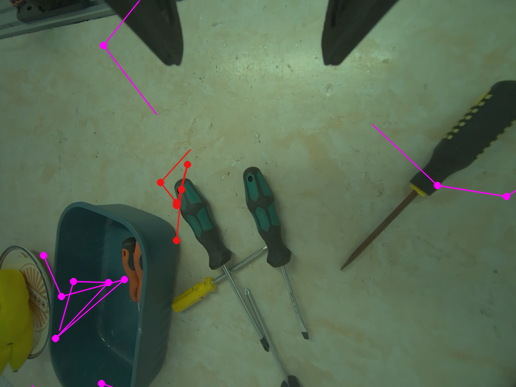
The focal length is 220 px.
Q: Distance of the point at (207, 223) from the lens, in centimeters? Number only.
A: 25.5
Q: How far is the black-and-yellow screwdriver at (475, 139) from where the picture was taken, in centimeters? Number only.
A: 15.7
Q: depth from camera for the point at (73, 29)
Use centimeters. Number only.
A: 35.8
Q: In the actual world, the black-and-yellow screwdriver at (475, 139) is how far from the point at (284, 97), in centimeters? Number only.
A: 16.3
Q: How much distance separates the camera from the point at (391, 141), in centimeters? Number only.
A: 19.7
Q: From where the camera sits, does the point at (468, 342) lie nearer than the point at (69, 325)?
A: Yep.
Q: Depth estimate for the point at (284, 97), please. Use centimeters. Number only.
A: 23.1
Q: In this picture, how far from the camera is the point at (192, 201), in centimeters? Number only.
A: 25.3
